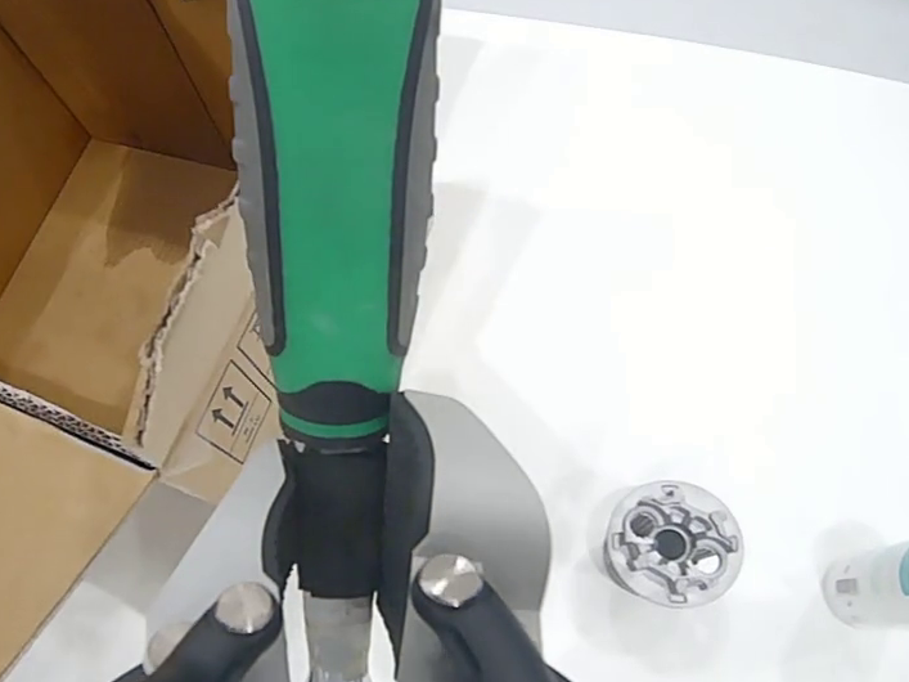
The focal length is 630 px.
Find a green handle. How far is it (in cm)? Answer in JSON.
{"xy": [329, 25], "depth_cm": 7.6}
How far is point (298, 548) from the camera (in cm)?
11.3
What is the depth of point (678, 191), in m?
0.392
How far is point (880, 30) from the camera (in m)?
1.129
